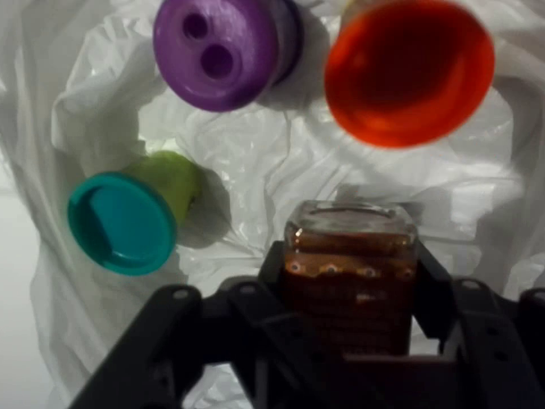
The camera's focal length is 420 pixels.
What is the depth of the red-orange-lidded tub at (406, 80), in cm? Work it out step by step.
Actual size ~ 5.1 cm
Edge pixels: (325, 74), (493, 74)
Size in pixels = 493 - 325 = 168 px
Depth = focal length * actual size / size in pixels = 420 * 5.1 / 168 = 12.8 cm
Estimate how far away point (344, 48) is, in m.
0.13
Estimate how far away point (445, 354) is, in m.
0.12
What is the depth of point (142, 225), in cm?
18.7
